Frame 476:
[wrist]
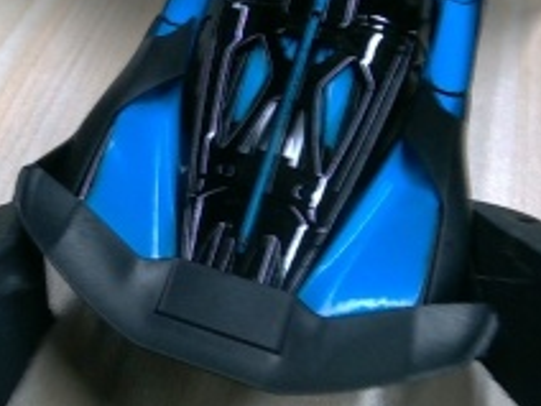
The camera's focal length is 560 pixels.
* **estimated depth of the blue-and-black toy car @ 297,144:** 8.0 cm
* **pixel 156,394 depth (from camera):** 9.7 cm
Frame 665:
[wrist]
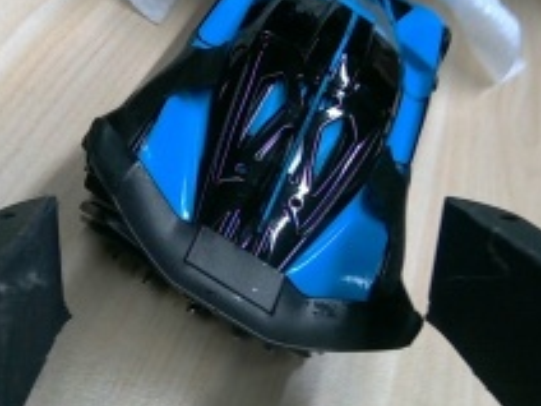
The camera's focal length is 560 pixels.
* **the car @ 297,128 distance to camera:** 11.7 cm
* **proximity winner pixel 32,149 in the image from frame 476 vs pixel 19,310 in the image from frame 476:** pixel 19,310 in the image from frame 476
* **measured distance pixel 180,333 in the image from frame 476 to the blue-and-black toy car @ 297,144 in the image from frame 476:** 3.2 cm
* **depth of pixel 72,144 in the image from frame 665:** 12.7 cm
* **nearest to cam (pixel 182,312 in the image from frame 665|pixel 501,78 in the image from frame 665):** pixel 182,312 in the image from frame 665
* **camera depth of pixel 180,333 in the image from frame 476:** 6.3 cm
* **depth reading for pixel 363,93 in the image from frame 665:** 13.0 cm
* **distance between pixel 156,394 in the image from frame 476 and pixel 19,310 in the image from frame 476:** 3.3 cm
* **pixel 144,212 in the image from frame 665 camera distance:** 9.4 cm
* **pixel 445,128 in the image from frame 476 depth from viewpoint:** 8.6 cm
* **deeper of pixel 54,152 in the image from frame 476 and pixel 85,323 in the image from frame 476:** pixel 85,323 in the image from frame 476
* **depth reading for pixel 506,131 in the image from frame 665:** 21.0 cm
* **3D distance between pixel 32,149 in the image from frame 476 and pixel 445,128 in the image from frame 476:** 8.5 cm
